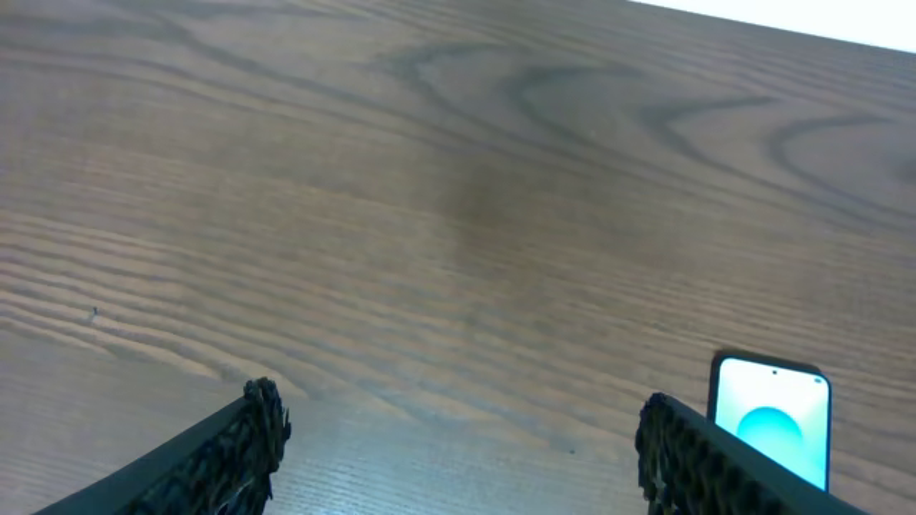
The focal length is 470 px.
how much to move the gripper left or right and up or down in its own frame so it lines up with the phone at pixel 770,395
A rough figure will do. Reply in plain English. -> Shift 20cm right and 14cm down.
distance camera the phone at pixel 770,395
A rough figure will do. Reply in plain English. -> I'd estimate 30cm.
